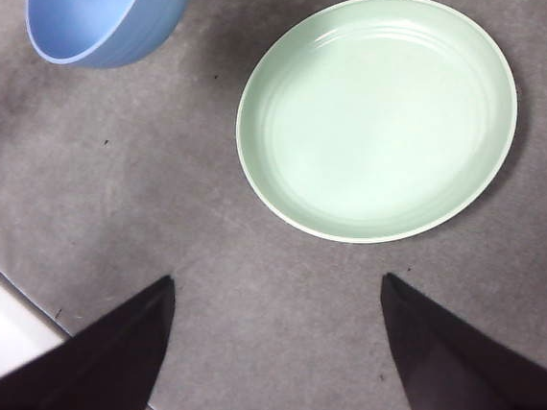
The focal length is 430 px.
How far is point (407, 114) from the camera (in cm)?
33.0
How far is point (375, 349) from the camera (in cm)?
28.6
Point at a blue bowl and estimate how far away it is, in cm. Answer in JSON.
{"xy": [101, 11], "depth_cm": 33.8}
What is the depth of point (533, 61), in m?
0.320
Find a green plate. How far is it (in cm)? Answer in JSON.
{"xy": [376, 119], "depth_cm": 33.7}
